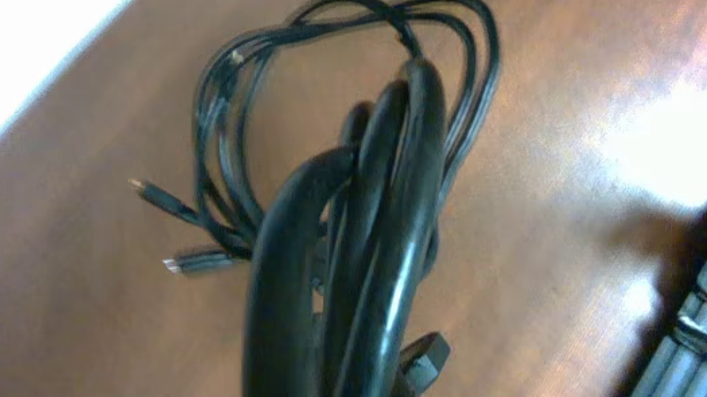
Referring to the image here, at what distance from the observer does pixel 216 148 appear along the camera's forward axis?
51.2cm

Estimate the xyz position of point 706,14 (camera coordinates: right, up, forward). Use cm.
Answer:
(40.3, 21.1, 49.1)

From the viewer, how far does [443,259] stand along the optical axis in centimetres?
44.9

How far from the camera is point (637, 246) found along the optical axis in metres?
0.432

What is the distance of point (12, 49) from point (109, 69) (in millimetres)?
105

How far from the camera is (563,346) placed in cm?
41.6

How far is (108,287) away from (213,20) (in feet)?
1.162

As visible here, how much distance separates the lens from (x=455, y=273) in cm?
44.4

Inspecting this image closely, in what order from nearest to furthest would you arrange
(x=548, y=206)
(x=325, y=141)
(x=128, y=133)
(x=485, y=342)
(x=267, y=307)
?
(x=267, y=307) → (x=485, y=342) → (x=548, y=206) → (x=325, y=141) → (x=128, y=133)

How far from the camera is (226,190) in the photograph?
49.0 centimetres

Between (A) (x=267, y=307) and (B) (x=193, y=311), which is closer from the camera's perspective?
(A) (x=267, y=307)

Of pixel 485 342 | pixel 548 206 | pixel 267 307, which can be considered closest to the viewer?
pixel 267 307

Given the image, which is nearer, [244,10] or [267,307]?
[267,307]

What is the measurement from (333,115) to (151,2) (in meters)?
0.317

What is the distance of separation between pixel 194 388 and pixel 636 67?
58.4 cm

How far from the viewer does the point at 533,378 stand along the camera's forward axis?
41.1 centimetres

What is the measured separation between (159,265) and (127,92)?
23.4 cm

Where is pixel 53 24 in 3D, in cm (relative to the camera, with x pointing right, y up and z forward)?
(-38.0, 22.0, 53.7)

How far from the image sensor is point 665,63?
48.0 centimetres

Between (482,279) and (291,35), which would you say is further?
(291,35)

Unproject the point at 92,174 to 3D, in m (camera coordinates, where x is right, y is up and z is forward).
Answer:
(-0.317, 0.029, 0.523)

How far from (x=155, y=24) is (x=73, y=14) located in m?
0.100

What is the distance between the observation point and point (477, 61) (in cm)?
50.6
